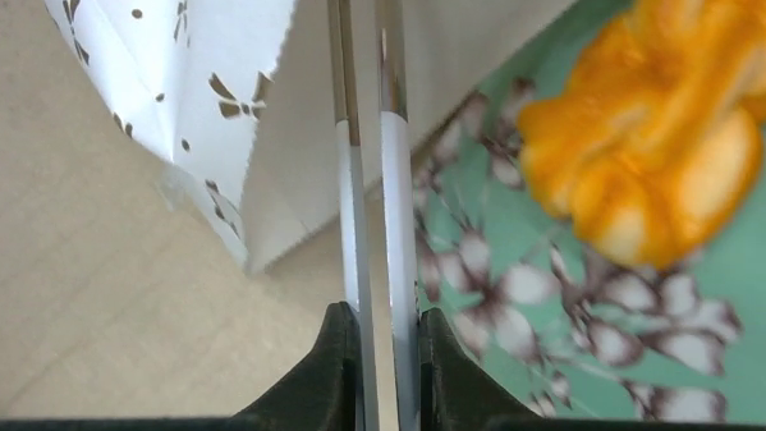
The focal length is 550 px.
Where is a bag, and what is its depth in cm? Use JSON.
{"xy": [230, 90], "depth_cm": 11.2}
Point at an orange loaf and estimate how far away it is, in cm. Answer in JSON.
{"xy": [641, 156], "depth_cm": 16.9}
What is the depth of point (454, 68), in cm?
18.7
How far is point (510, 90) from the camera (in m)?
0.197
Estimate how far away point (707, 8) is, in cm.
15.9
